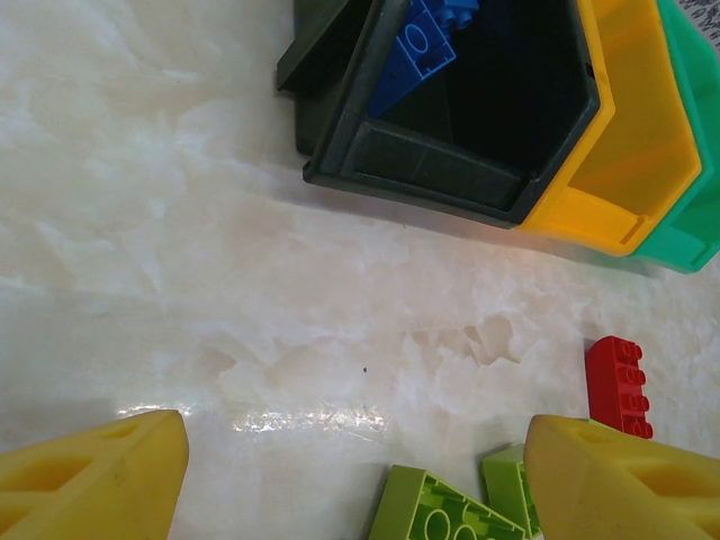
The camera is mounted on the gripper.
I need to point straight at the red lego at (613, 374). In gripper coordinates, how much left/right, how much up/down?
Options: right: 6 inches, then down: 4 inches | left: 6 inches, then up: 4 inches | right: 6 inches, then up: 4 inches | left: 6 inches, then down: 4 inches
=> right: 6 inches, then down: 4 inches
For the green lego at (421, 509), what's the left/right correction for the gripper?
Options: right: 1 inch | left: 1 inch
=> right: 1 inch
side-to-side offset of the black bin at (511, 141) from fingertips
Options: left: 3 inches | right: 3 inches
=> right: 3 inches
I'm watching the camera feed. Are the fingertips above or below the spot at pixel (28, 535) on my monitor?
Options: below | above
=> above
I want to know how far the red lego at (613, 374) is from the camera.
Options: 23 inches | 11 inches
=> 11 inches
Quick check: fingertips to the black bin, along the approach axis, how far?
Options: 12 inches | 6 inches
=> 6 inches
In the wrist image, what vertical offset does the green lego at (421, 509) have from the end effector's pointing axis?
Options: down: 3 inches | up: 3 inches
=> down: 3 inches
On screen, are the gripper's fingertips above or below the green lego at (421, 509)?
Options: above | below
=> above
